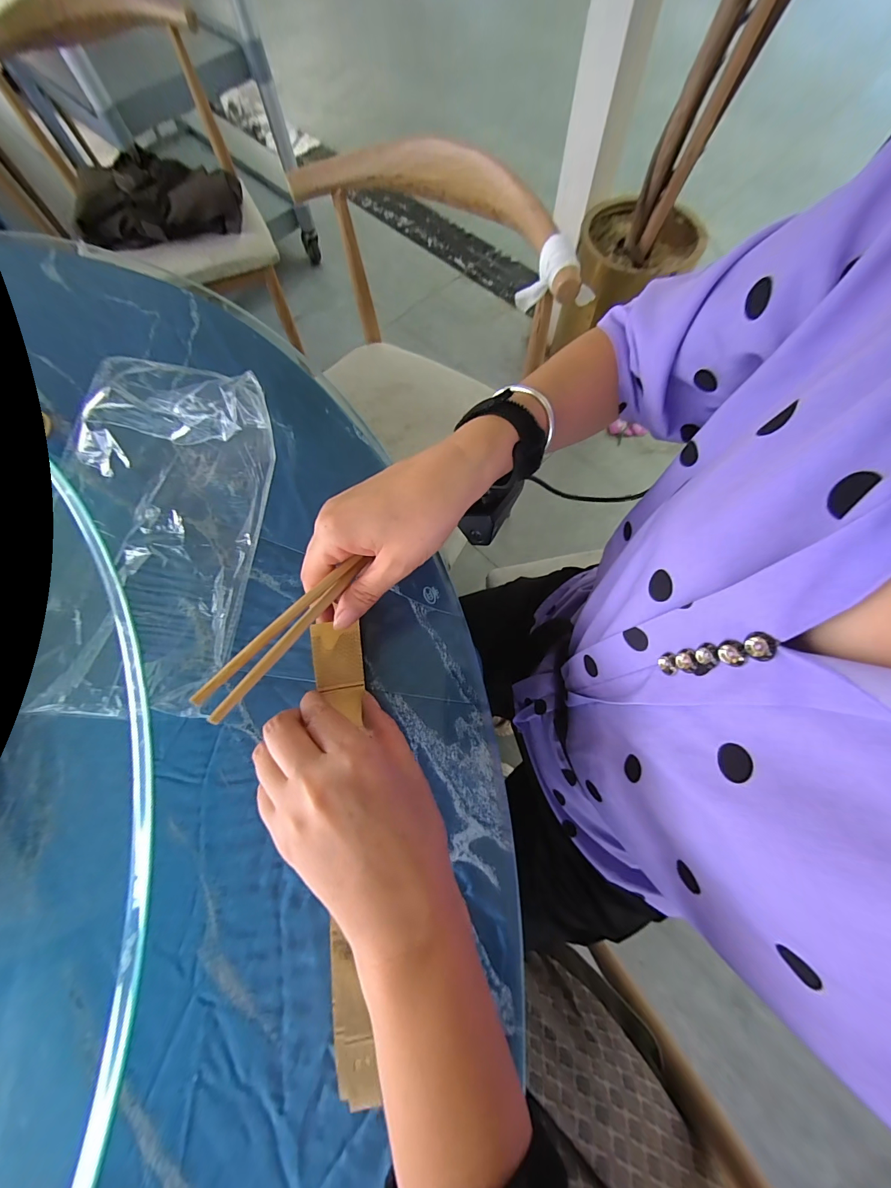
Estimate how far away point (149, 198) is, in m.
0.88
